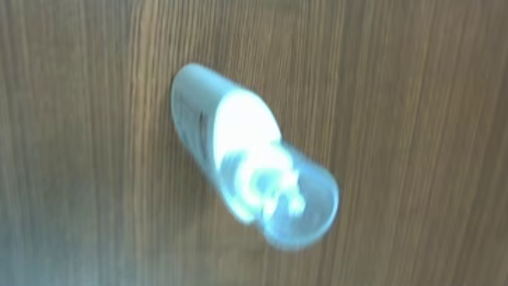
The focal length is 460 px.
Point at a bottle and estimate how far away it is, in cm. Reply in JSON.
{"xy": [277, 188], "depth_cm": 16.4}
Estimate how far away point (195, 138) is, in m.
0.229
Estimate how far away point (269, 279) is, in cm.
35.0
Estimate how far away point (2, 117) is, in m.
0.253
